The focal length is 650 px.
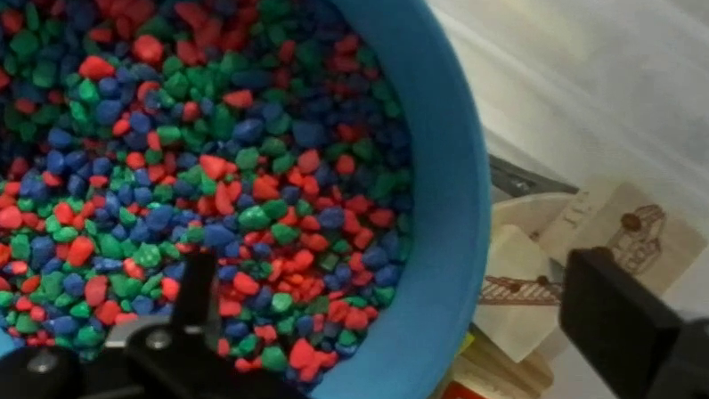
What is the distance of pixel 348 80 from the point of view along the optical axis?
0.185 meters

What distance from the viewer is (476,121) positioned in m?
0.155

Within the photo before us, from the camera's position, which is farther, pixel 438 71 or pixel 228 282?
pixel 228 282

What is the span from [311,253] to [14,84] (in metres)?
0.104

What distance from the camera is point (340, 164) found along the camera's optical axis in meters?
0.185

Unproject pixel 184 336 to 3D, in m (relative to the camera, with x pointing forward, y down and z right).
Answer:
(0.114, 0.025, -0.030)

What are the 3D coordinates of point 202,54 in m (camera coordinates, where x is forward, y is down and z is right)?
(0.177, -0.040, -0.042)

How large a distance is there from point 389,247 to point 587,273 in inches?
2.19

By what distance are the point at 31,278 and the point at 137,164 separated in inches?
2.08

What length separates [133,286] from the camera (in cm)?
18.5

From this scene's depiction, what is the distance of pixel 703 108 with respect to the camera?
0.788ft

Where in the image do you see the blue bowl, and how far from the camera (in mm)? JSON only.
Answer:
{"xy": [447, 225], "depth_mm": 175}

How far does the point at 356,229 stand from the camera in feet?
0.620

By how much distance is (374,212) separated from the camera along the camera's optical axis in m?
0.192

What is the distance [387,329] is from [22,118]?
0.131 m

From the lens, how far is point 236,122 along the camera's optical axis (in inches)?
7.11
